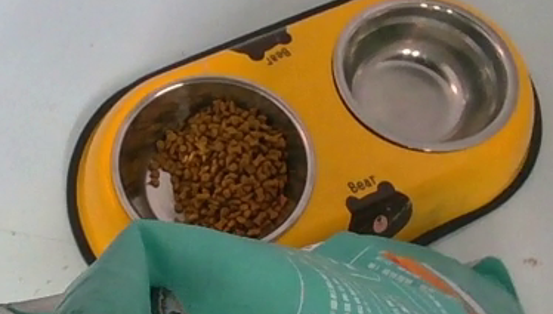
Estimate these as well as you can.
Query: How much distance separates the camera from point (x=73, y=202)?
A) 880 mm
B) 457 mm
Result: B) 457 mm
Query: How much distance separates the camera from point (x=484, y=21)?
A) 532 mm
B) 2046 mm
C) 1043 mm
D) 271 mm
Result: A) 532 mm
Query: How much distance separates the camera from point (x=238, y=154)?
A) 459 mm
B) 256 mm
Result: A) 459 mm
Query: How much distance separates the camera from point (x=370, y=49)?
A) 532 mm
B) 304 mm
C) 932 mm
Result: A) 532 mm
